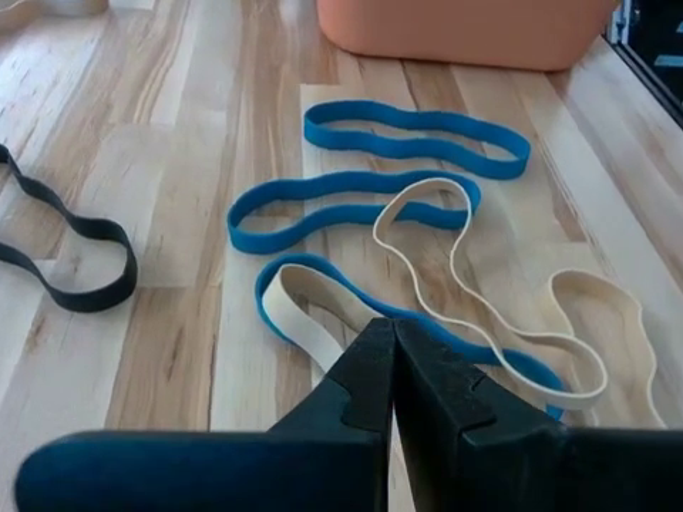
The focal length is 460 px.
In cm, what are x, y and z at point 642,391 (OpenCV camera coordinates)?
(14.8, 6.7, 22.1)

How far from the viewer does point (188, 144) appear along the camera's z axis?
0.31m

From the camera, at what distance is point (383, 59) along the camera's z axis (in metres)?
0.40

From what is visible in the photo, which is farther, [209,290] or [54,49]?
[54,49]

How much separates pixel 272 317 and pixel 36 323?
11.3 centimetres

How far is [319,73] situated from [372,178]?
0.14 meters

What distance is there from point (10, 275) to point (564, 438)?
273mm

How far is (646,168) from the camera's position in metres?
0.33

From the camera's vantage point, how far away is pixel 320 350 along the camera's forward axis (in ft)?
0.69

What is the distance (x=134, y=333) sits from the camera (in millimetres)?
221

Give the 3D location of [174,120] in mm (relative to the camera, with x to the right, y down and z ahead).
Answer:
(-117, -95, 325)

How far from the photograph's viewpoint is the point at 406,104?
361 millimetres

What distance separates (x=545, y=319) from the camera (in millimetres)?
244

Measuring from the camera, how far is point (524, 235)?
28.2 centimetres

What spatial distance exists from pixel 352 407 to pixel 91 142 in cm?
30.6

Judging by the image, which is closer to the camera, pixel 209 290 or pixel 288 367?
pixel 288 367

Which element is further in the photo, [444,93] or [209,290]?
[444,93]
